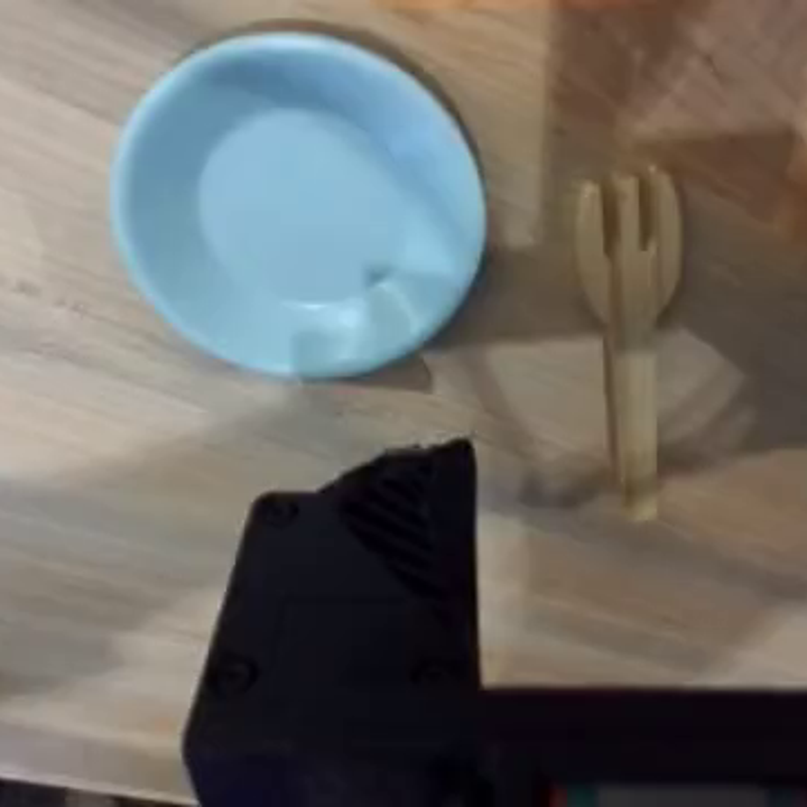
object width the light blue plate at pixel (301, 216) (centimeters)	7.8
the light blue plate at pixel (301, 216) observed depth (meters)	0.184
